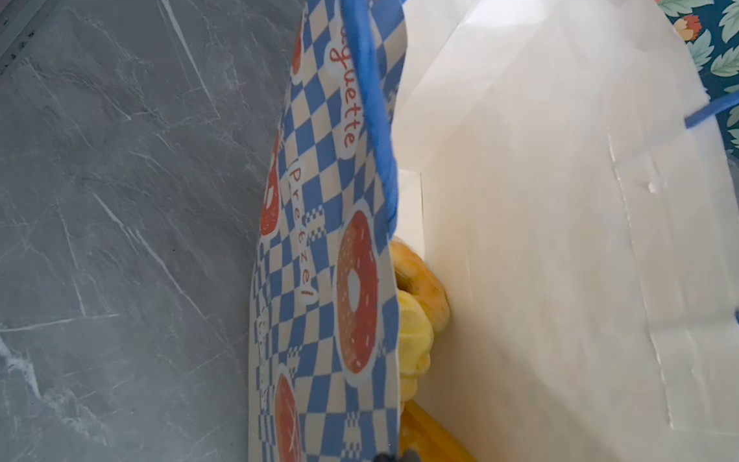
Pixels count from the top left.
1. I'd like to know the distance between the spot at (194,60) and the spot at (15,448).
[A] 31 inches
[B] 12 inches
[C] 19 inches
[B]
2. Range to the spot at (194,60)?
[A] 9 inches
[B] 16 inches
[B]
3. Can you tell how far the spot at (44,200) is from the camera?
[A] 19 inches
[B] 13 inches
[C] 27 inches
[B]
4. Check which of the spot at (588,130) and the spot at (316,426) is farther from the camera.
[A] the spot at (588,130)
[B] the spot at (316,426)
[A]
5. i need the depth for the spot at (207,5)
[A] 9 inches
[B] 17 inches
[B]
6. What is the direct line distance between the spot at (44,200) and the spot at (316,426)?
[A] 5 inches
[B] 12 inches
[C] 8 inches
[B]
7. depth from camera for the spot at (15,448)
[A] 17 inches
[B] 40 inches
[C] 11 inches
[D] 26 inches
[C]
